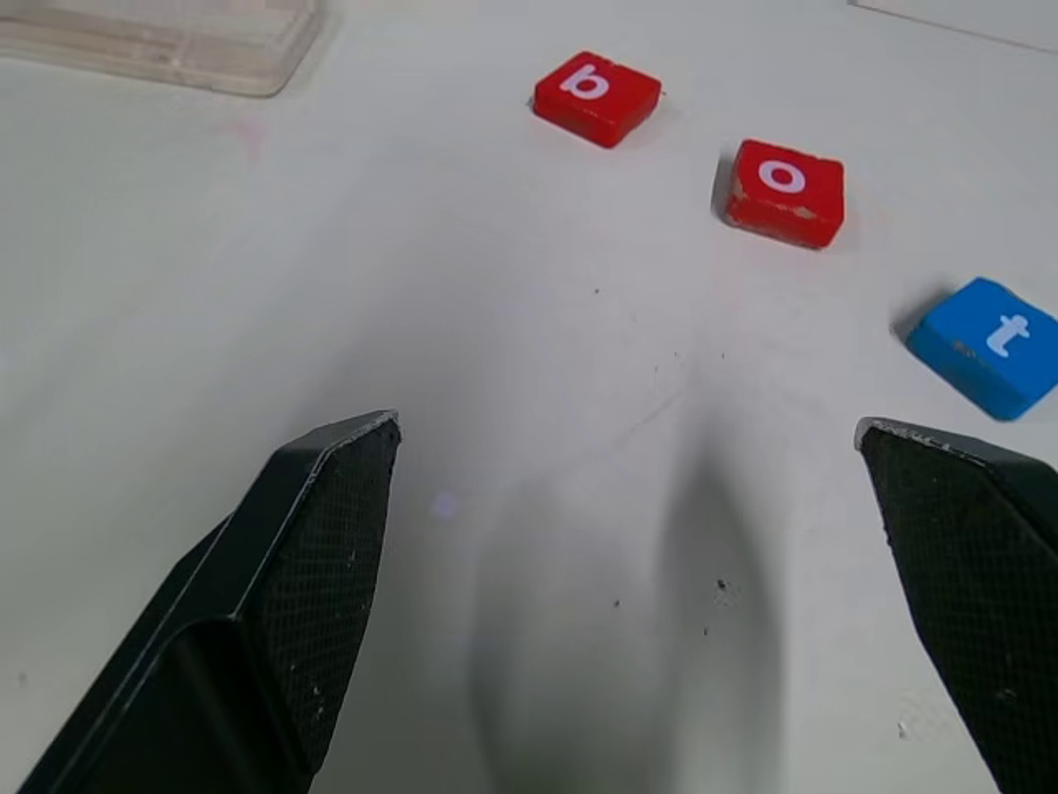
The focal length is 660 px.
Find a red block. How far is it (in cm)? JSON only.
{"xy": [592, 98], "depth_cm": 19.7}
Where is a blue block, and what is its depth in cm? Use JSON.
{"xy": [989, 343], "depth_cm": 14.7}
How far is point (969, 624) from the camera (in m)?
0.074
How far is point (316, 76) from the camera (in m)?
0.215
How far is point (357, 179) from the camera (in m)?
0.187
